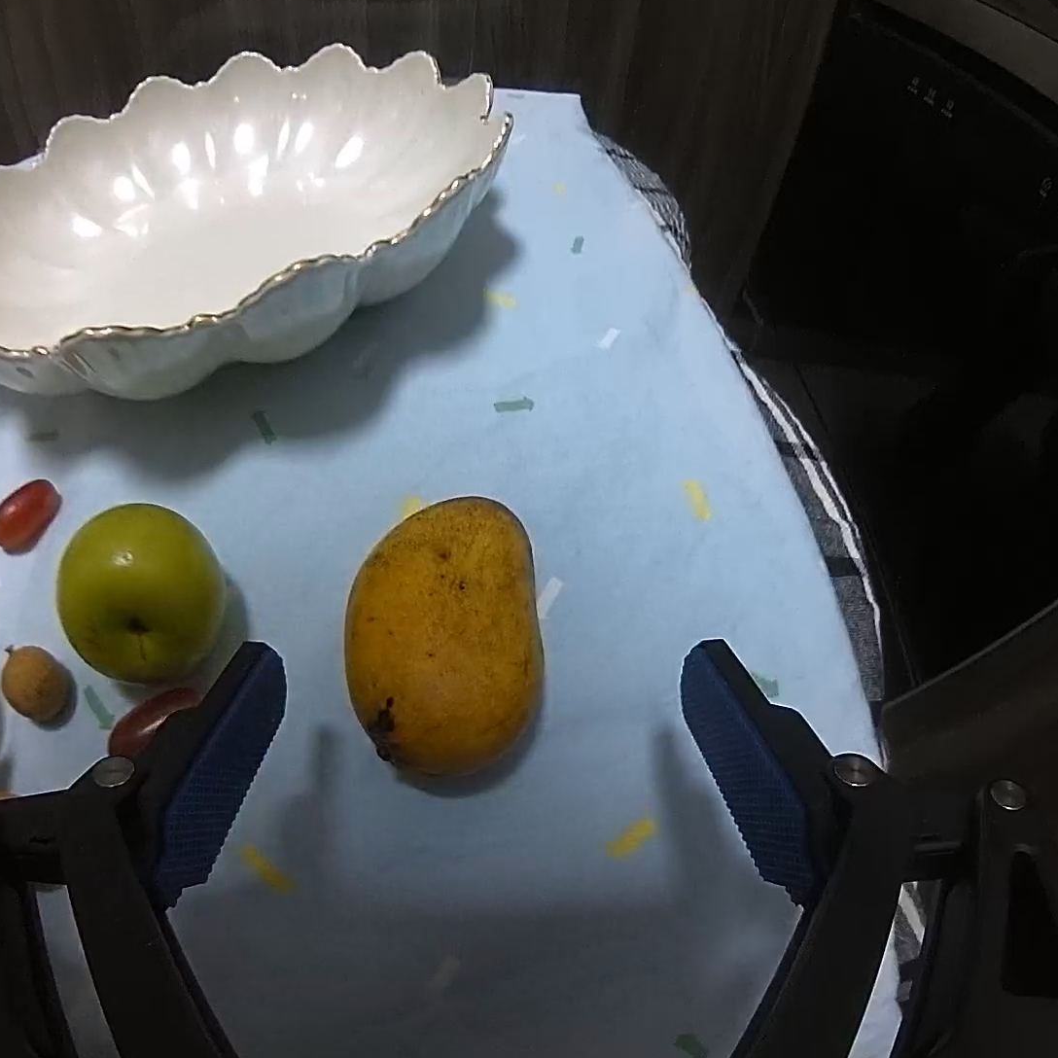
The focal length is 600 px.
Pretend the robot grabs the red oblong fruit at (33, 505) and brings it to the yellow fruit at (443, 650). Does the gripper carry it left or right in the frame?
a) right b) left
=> a
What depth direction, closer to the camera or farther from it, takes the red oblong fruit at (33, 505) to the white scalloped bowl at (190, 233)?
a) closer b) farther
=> b
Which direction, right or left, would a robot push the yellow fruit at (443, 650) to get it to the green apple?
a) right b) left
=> b
